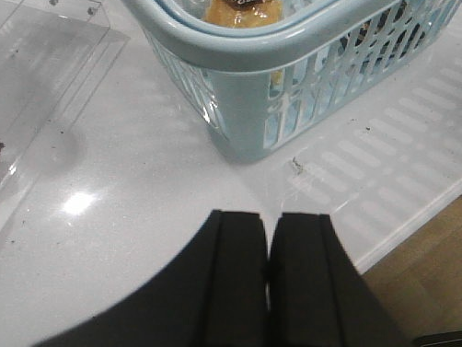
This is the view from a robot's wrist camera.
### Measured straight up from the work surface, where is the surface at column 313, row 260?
25.9 cm

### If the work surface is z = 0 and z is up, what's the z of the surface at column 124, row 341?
27.8 cm

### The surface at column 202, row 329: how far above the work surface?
27.3 cm

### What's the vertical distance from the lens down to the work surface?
35.2 cm

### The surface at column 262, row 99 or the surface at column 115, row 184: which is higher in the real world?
the surface at column 262, row 99

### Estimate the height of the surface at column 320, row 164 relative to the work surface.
0.0 cm

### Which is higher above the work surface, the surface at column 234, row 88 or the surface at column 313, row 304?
the surface at column 313, row 304

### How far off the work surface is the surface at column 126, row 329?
27.6 cm

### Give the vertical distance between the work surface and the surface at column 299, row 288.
26.5 cm

